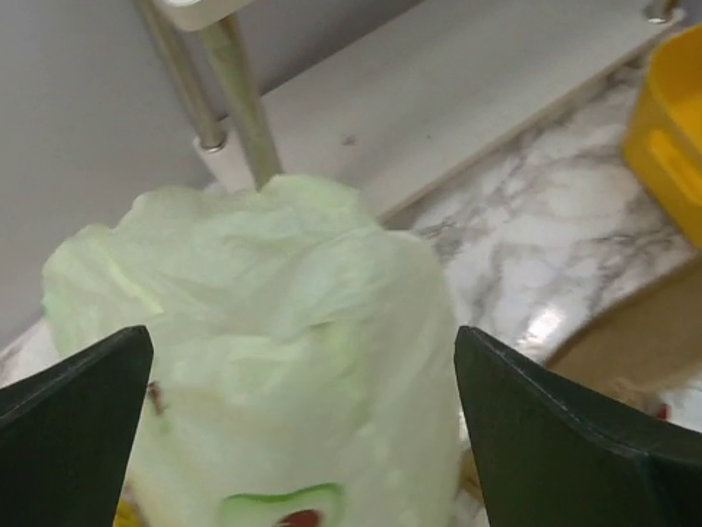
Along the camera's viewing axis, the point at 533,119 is 57.2 cm out.
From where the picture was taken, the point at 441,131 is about 56.6 cm away.
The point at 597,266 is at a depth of 55.9 cm.
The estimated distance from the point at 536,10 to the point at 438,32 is 10.9 cm.
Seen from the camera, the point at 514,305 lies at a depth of 54.8 cm.
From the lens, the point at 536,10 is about 62.9 cm away.
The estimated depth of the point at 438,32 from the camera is 62.6 cm.
